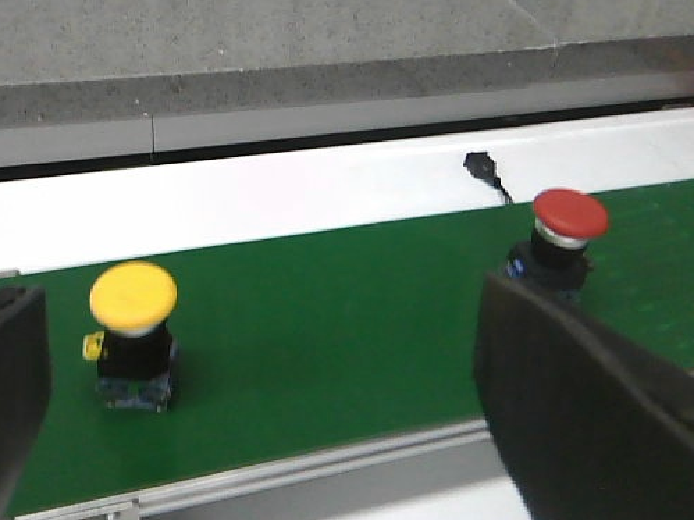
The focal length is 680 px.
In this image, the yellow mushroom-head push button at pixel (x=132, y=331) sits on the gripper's left.
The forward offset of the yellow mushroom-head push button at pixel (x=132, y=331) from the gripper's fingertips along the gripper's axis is 17.7cm.
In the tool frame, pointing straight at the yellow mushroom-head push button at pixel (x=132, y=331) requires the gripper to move down.
